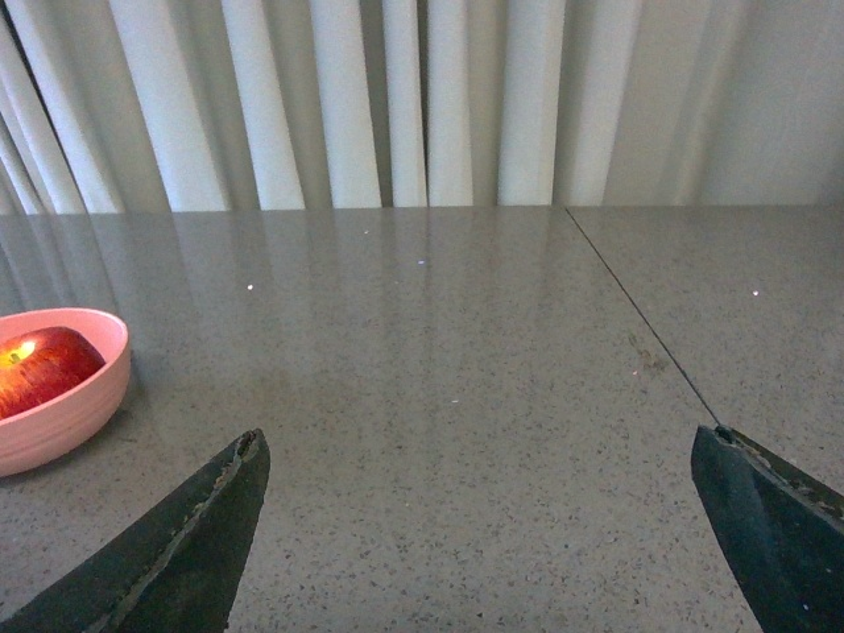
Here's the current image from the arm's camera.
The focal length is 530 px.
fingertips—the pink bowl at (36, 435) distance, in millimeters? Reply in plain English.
The straight-line distance between the gripper tips and the pink bowl at (36, 435) is 274 millimetres.

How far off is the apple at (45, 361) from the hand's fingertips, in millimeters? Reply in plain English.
The apple at (45, 361) is located 309 millimetres from the end effector's fingertips.

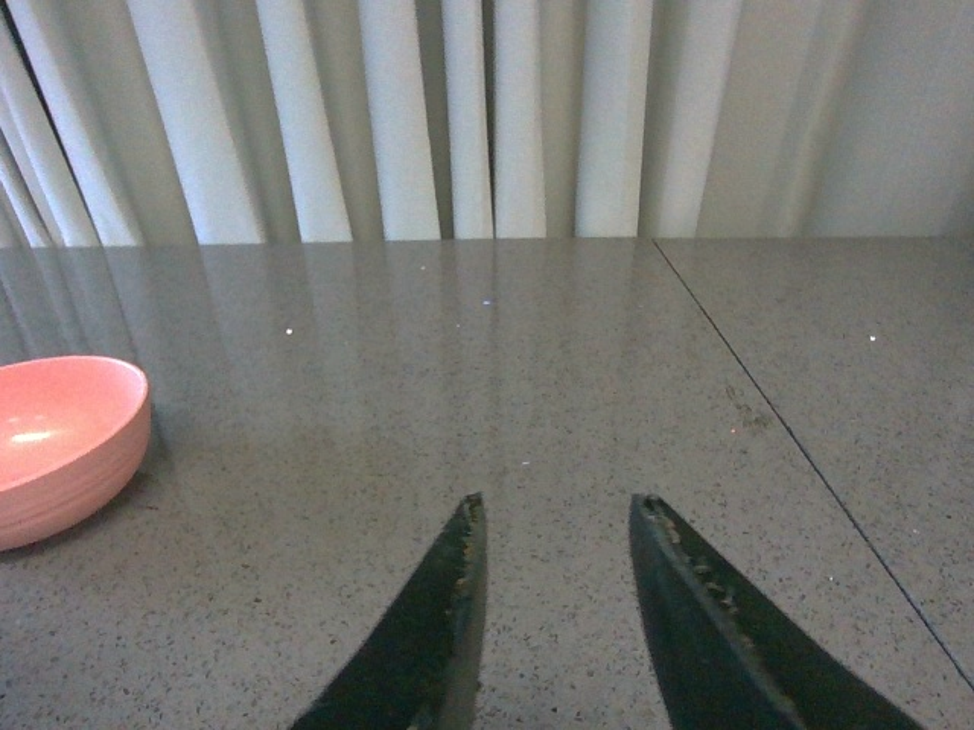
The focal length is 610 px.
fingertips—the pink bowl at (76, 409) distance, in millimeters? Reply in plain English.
The straight-line distance between the gripper tips and the pink bowl at (76, 409) is 378 millimetres.

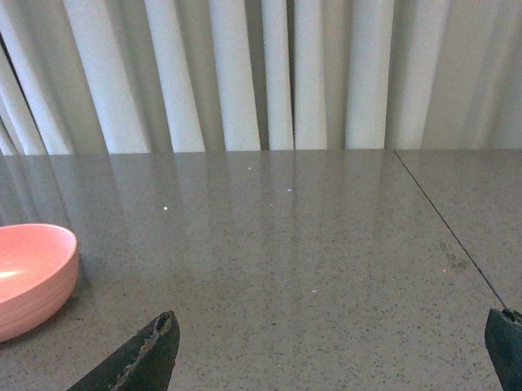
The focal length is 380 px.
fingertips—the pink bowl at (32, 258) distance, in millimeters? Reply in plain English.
The straight-line distance between the gripper tips and the pink bowl at (32, 258) is 378 millimetres.

